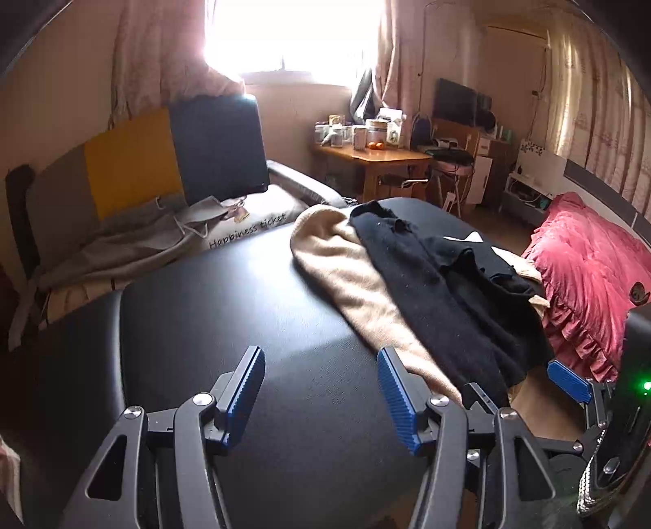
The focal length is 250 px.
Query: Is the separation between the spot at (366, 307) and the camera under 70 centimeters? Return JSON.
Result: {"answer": true}
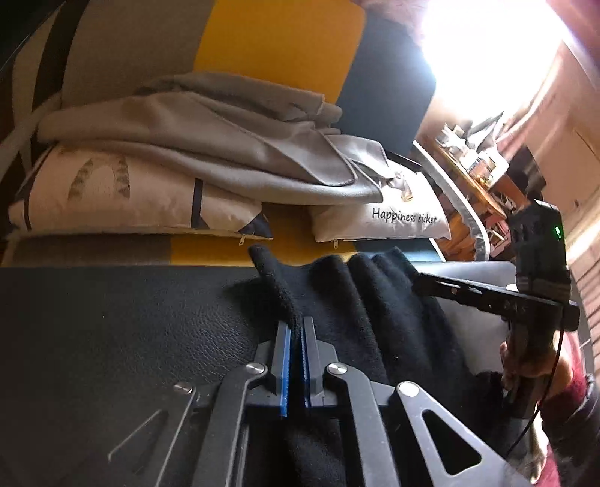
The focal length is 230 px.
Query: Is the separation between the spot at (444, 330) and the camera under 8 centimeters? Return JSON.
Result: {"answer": false}
